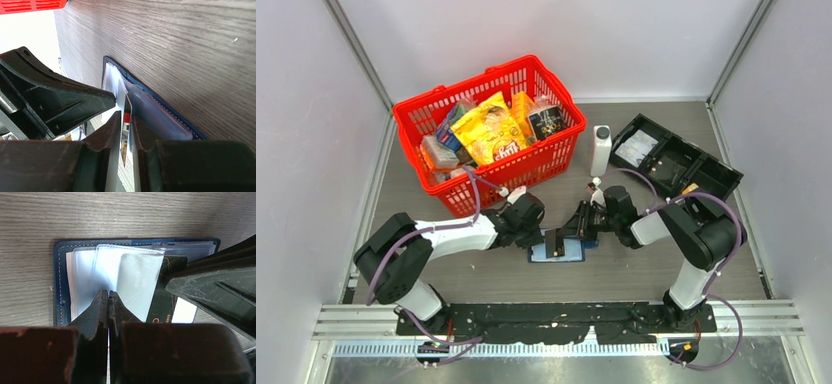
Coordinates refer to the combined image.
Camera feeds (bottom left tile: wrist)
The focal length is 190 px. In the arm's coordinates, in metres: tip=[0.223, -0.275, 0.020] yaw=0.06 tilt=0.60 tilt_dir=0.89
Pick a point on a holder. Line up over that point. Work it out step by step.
Holder: pixel (60, 277)
Where the gripper would land: (103, 286)
Offset right in the image ≈ -0.034 m
Offset up in the image ≈ 0.018 m
Image right, in the arm's axes = (cos(yaw), sin(yaw)) = (cos(0.06), sin(0.06)) = (0.998, 0.060)
Image up, in the arm's axes = (-sin(yaw), cos(yaw)) = (-0.060, 0.998)
Move = offset right · image right + offset up · image up = -0.034 · (0.998, 0.060) + 0.018 · (-0.060, 0.998) = (-0.035, 0.016) m
Goal = tip + move = (0.223, -0.275) + (-0.035, 0.016) = (0.188, -0.259) m
Distance to move = √((-0.035)² + 0.016²) = 0.038 m
Lined up before the move (within 0.02 m)? 0.038 ≥ 0.02, so no
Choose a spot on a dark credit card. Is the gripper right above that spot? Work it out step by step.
Dark credit card: pixel (165, 296)
Where the gripper would land: (103, 286)
Offset right in the image ≈ 0.057 m
Offset up in the image ≈ -0.018 m
Image right, in the arm's axes = (cos(yaw), sin(yaw)) = (cos(0.06), sin(0.06)) = (0.998, 0.060)
Image up, in the arm's axes = (-sin(yaw), cos(yaw)) = (-0.060, 0.998)
Move = offset right · image right + offset up · image up = 0.057 · (0.998, 0.060) + (-0.018) · (-0.060, 0.998) = (0.058, -0.015) m
Goal = tip + move = (0.223, -0.275) + (0.058, -0.015) = (0.281, -0.290) m
Distance to move = √(0.058² + (-0.015)²) = 0.060 m
Lined up (within 0.02 m)? 0.060 ≥ 0.02, so no
